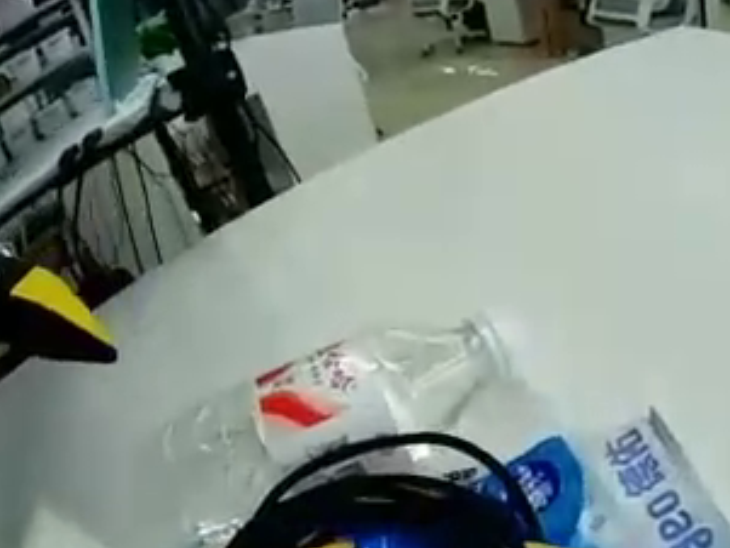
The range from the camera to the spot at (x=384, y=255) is 360mm.
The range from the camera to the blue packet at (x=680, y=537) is 128mm.
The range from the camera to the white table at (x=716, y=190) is 305mm.
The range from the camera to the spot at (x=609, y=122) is 441mm.
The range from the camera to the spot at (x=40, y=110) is 3602mm.
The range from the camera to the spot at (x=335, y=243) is 396mm.
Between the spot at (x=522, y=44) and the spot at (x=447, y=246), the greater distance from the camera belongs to the spot at (x=522, y=44).
